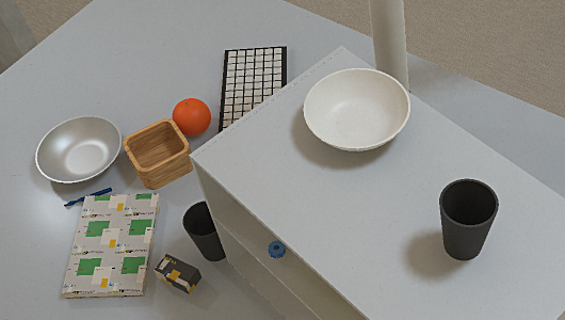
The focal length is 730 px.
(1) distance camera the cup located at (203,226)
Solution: Around 124cm
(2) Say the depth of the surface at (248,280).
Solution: Around 121cm
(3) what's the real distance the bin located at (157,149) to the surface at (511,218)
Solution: Around 75cm
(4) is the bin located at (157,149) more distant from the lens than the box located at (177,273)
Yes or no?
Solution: Yes
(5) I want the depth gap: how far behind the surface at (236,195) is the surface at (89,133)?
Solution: Around 49cm
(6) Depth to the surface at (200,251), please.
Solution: Around 123cm
